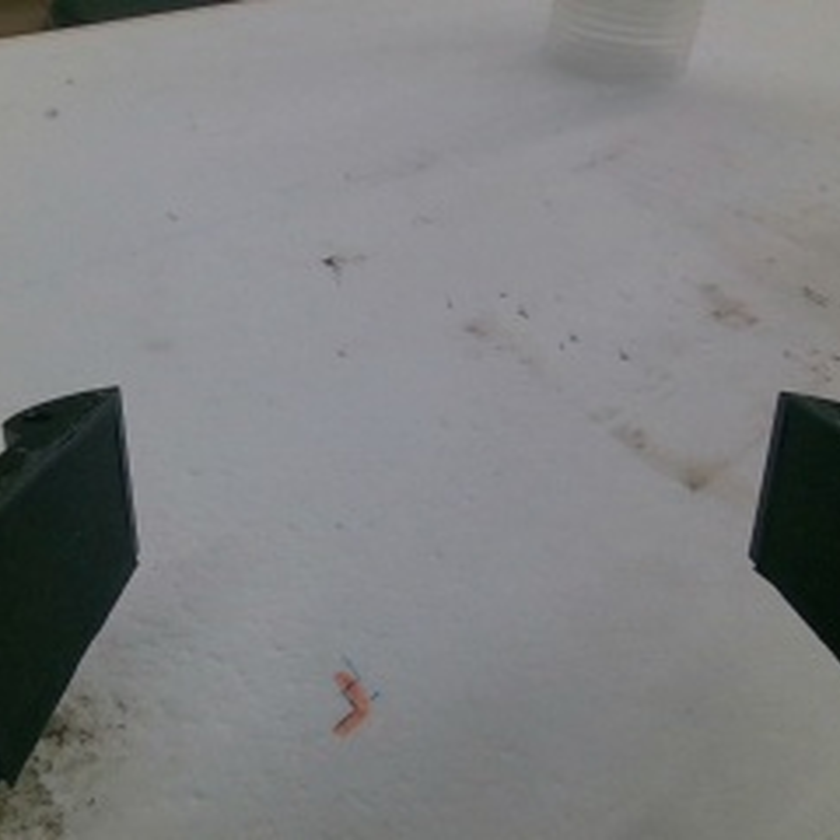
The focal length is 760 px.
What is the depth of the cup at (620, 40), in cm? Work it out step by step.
True span ≈ 6.5 cm
Opposite edges: (551, 40), (691, 40)
Span in pixels = 691 - 551 = 140 px
Depth = focal length × true span / span in pixels = 760 × 6.5 / 140 = 35.3 cm
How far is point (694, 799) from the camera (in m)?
0.12
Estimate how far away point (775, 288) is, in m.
0.23
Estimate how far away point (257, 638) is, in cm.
13.8
